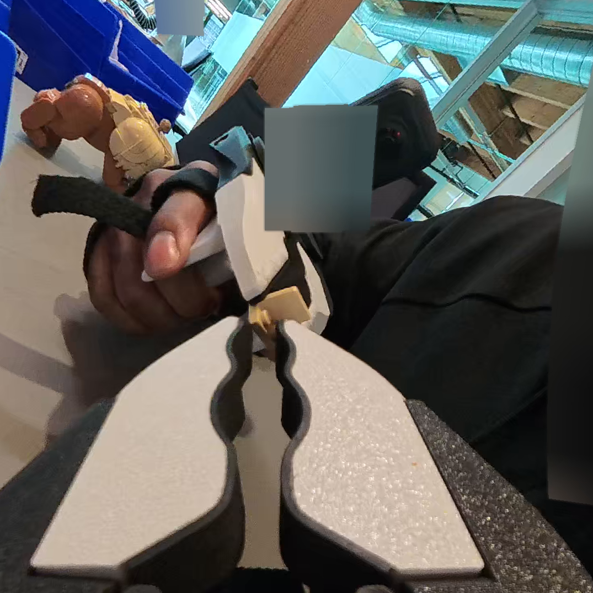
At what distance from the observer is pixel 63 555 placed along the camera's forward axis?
2.21 inches

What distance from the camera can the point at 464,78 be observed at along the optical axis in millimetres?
3037

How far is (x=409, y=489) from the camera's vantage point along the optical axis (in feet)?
0.23

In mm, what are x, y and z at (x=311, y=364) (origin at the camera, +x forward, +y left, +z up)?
(104, -3, -17)

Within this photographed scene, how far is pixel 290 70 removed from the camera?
1639mm

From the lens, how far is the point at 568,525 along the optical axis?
230mm

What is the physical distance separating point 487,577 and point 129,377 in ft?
0.73

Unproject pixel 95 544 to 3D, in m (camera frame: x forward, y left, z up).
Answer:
(0.058, 0.030, -0.037)

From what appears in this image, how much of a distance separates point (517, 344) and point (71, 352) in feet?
0.95

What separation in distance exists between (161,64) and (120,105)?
0.55 metres

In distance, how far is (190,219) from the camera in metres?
0.17

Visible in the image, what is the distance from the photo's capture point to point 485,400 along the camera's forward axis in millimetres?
300

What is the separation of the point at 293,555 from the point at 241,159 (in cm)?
14.8

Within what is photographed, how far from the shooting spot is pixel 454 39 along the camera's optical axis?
4.16 meters

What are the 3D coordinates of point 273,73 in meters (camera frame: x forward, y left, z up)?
(1.629, 0.089, 0.724)

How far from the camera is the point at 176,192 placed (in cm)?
18.7
